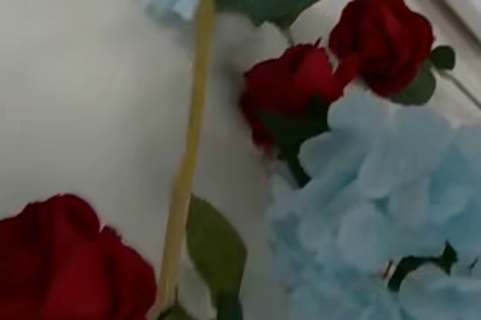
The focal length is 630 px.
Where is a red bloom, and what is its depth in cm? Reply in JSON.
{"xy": [294, 80], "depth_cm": 40.7}
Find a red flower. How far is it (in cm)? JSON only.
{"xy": [64, 298], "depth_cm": 23.7}
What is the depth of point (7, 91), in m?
0.34
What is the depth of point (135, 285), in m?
0.27
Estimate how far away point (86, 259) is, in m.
0.25
